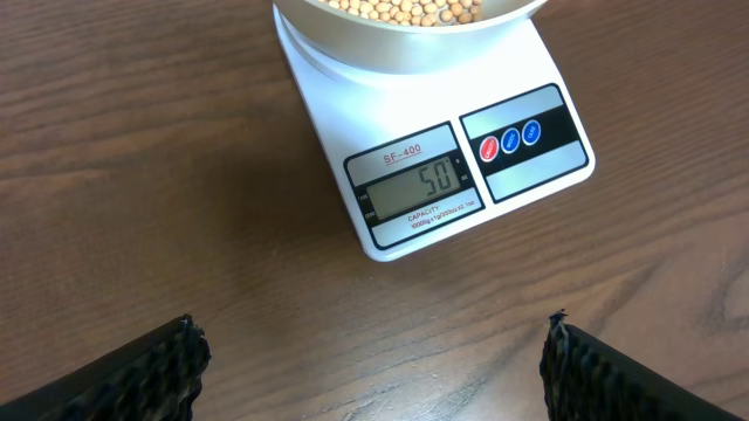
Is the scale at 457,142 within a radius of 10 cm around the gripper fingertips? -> no
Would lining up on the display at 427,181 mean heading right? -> yes
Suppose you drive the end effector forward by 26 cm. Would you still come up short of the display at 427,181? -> no
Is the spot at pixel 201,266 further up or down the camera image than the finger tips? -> up
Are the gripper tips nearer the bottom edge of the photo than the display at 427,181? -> yes
